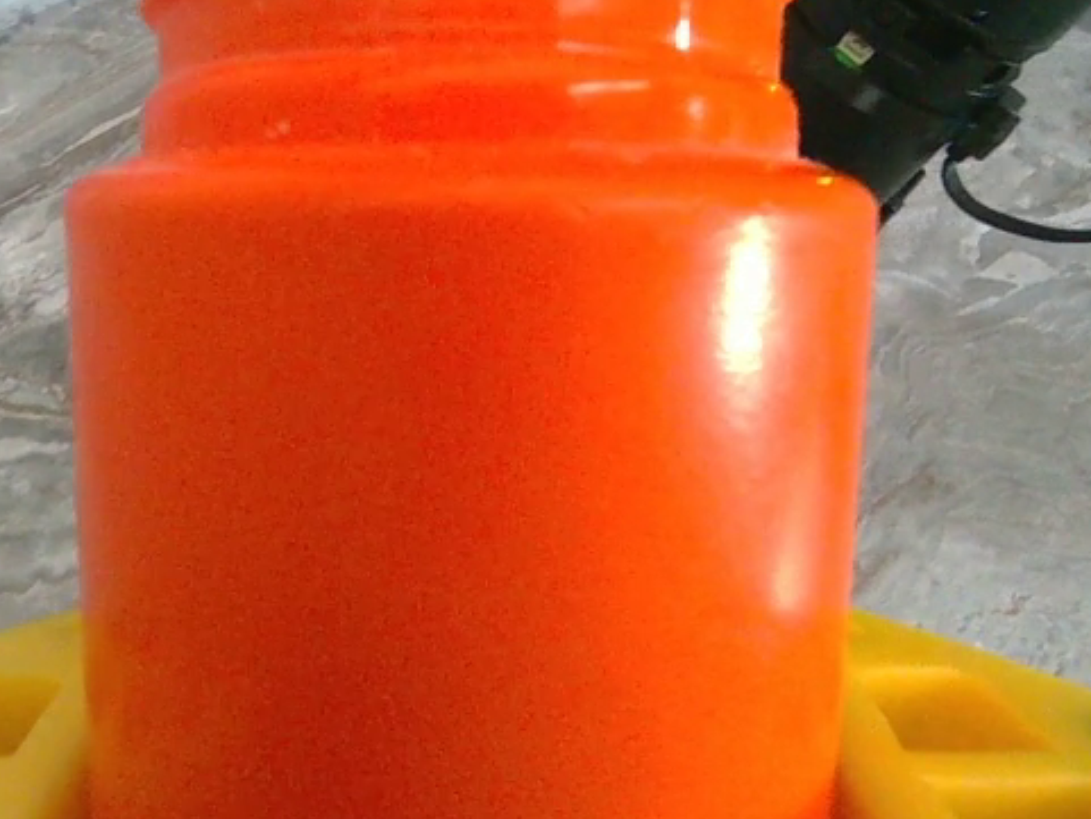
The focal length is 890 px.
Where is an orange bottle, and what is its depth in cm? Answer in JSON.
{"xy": [472, 284], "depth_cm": 4.7}
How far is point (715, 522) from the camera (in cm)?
5.1
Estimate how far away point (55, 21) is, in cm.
52.6
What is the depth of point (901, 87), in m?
0.19
